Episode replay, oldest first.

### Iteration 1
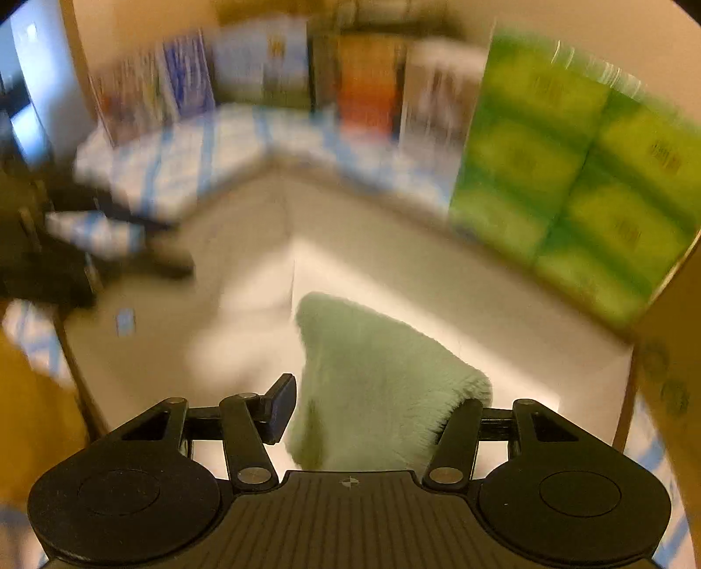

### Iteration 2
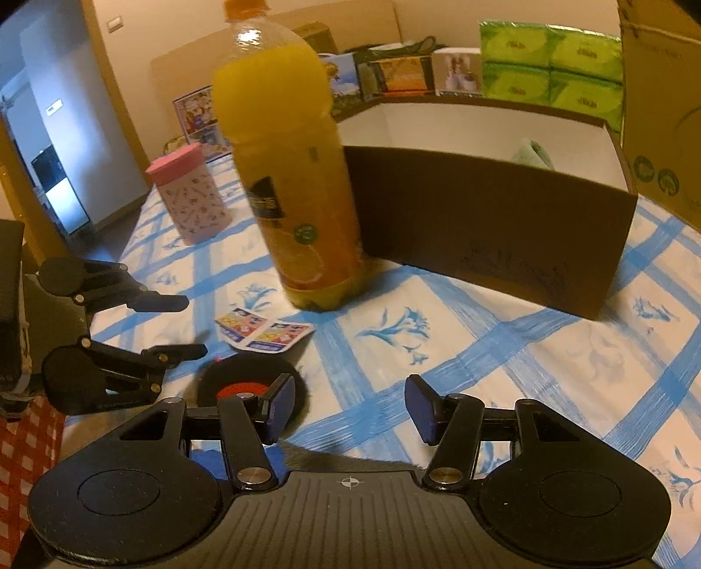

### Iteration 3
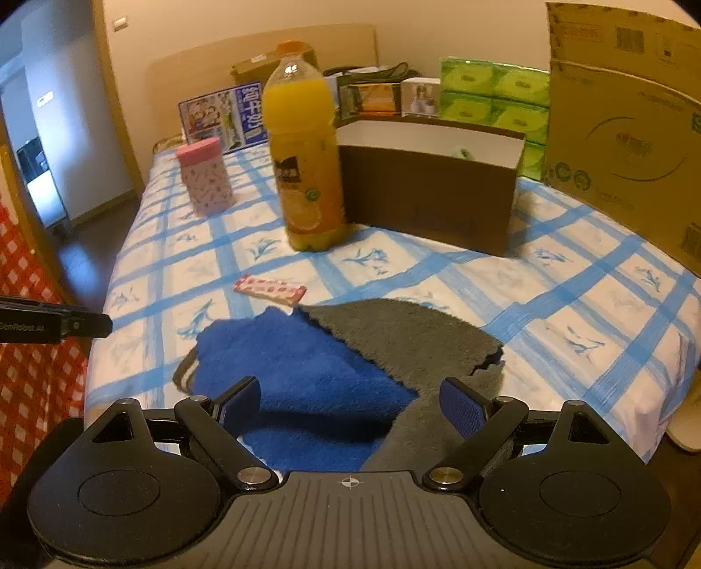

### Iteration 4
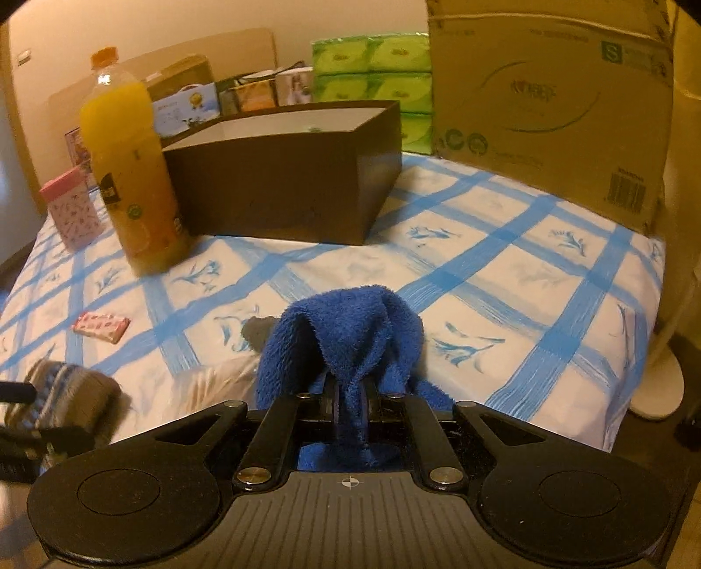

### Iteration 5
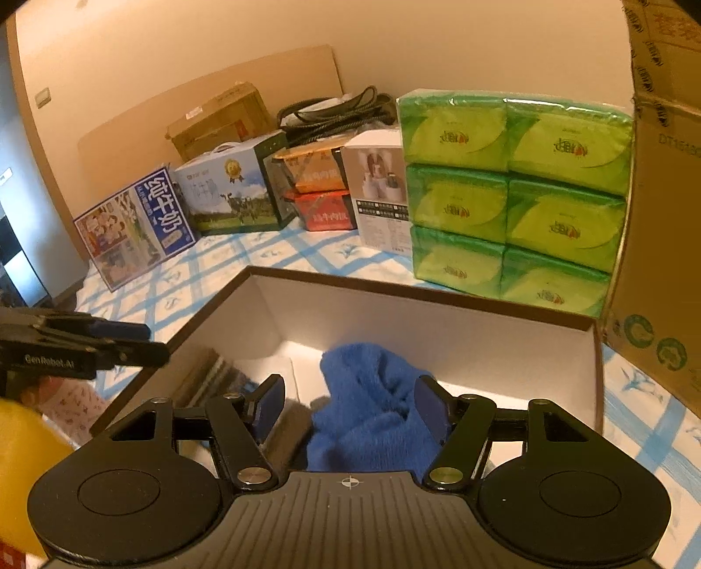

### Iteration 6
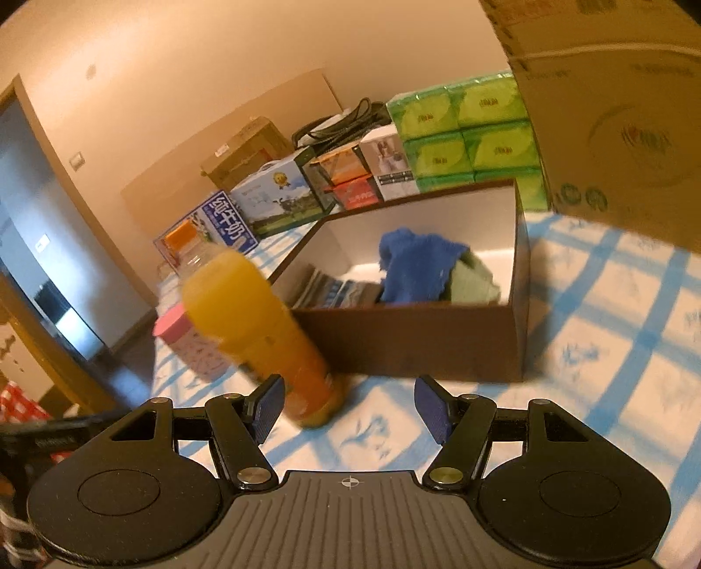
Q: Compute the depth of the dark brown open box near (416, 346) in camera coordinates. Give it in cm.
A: 31.3 cm.
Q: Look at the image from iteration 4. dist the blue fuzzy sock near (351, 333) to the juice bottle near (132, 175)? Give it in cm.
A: 29.5 cm.
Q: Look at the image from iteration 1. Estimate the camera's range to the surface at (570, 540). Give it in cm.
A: 3.6 cm.
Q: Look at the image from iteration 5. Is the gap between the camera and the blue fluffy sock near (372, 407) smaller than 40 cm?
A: Yes.
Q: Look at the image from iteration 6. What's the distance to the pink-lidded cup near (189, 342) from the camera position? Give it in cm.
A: 51.2 cm.
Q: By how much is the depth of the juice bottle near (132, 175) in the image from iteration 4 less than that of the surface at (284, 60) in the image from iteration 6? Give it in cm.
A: 123.3 cm.
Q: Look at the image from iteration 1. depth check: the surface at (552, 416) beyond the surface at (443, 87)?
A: No.
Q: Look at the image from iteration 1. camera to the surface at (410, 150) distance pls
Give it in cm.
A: 44.8 cm.
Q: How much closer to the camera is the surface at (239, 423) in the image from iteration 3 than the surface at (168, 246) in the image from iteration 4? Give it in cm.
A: 22.1 cm.
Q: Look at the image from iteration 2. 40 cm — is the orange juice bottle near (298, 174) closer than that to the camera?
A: Yes.
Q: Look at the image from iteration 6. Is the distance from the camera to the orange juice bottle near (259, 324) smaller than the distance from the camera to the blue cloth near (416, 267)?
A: Yes.
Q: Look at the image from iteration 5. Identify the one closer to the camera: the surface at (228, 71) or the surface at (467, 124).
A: The surface at (467, 124).
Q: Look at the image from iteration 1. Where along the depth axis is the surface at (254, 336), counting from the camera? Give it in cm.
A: 29.3 cm.
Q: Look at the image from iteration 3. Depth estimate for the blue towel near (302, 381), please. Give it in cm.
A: 20.8 cm.
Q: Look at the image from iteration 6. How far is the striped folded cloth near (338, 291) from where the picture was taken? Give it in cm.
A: 51.6 cm.
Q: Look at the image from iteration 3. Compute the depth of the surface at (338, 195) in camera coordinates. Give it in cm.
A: 40.6 cm.
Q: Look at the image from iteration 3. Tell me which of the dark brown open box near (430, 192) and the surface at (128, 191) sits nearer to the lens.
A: The dark brown open box near (430, 192).
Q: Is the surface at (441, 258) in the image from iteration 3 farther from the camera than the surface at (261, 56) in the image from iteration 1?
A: No.
